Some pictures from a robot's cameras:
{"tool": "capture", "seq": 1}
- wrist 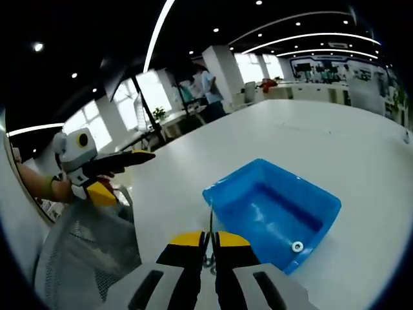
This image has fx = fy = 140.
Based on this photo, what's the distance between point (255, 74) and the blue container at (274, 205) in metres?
5.69 m
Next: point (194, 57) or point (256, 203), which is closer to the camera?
point (256, 203)
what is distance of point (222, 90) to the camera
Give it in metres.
3.43 m
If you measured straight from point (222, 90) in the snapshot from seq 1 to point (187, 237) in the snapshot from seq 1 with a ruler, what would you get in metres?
4.00 m
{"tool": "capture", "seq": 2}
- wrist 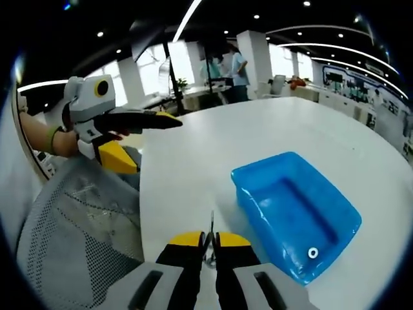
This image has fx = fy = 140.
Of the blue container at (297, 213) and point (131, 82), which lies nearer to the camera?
the blue container at (297, 213)
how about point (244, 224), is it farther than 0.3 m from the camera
nope
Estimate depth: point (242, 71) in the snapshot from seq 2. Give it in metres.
1.66 m
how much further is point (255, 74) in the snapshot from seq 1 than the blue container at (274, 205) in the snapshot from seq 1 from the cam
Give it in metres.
4.02 m
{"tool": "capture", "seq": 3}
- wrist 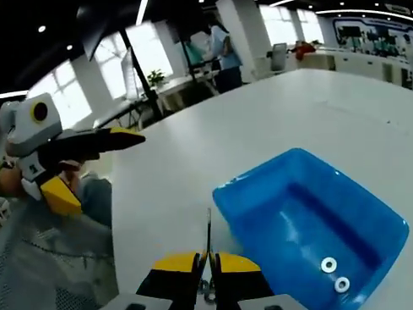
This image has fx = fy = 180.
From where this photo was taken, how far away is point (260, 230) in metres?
0.18 m
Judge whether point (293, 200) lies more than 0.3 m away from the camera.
nope
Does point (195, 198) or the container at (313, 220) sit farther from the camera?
point (195, 198)
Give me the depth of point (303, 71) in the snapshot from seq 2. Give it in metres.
3.71 m
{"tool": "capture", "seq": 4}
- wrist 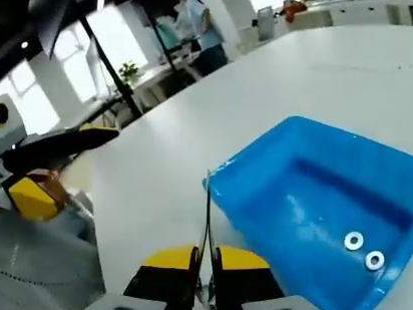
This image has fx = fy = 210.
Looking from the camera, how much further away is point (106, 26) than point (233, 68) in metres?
2.39 m
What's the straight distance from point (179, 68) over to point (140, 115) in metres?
1.37 m
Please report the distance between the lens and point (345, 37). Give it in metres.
0.54 m
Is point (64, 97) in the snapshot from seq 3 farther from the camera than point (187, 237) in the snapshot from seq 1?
yep
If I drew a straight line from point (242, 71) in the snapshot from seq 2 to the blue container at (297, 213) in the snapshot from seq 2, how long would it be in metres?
2.13 m
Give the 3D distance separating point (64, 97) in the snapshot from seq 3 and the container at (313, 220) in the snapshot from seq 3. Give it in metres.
4.40 m
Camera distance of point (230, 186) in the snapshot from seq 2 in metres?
0.23 m
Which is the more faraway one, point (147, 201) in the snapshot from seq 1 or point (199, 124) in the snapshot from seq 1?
point (199, 124) in the snapshot from seq 1
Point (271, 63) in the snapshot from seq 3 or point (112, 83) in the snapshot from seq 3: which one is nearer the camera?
point (271, 63) in the snapshot from seq 3
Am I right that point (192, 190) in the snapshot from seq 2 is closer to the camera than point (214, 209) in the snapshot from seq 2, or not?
nope
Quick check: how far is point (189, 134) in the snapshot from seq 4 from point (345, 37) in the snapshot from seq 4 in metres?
0.65 m
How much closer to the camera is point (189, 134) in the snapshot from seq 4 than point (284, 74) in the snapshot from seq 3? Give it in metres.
0.43 m
